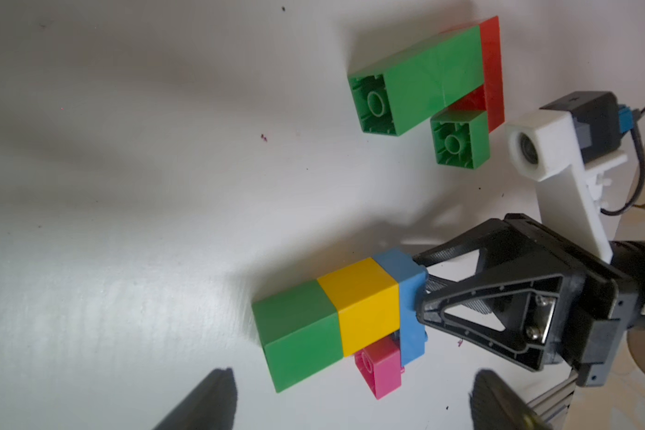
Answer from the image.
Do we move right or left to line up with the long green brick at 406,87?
Right.

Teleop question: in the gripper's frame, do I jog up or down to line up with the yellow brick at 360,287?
Down.

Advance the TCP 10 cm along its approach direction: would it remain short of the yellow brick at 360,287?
No.

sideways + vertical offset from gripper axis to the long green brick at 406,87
Right by 2.6 cm; up by 6.9 cm.

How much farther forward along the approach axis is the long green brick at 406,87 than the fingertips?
About 10.3 cm.

